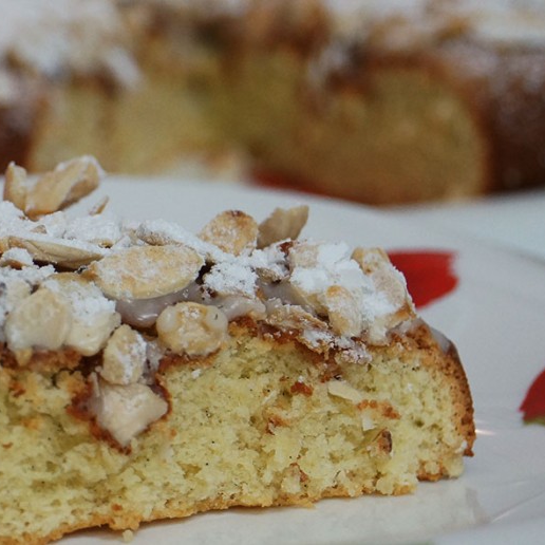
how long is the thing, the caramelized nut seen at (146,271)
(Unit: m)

Around 0.019 metres.

